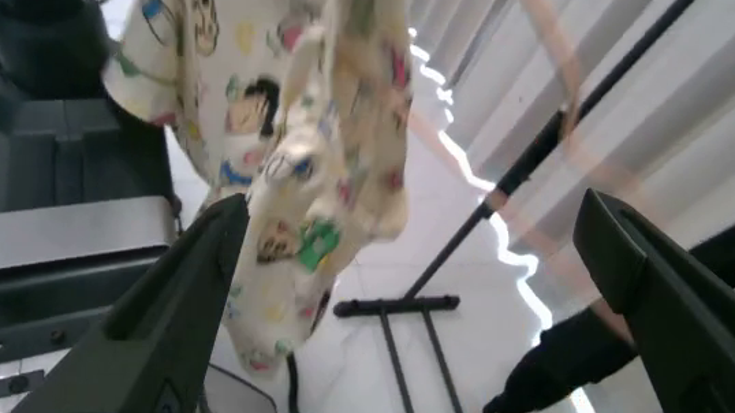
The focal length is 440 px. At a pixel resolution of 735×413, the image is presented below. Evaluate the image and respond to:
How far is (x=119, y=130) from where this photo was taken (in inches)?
16.09

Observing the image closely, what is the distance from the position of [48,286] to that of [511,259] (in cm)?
147.2

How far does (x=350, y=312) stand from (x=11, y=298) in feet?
3.163

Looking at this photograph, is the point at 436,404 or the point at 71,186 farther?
the point at 436,404

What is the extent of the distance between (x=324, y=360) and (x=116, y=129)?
0.875 meters

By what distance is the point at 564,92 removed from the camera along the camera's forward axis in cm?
144.0

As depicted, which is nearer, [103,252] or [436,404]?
[103,252]

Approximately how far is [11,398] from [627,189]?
1.416 meters

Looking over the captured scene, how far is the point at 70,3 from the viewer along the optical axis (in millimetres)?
362

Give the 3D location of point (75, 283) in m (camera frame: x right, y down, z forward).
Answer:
(-0.215, 0.057, 0.325)

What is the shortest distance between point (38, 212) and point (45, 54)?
0.135 meters

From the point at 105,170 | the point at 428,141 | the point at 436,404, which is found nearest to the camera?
the point at 105,170

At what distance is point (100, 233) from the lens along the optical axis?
0.342 metres

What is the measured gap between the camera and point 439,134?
74.27 inches

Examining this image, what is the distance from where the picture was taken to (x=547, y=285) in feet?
5.024

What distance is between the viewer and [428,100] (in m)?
2.020

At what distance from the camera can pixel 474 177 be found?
5.844 ft

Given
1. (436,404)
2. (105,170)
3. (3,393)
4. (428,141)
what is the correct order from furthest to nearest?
(428,141)
(436,404)
(105,170)
(3,393)

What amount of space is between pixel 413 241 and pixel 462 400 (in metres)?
0.522

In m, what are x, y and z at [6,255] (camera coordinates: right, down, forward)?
(-0.259, 0.035, 0.317)

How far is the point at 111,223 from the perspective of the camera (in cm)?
34.8

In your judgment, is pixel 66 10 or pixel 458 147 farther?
pixel 458 147

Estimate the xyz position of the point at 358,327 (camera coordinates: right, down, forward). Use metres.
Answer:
(-0.023, 0.340, 1.226)
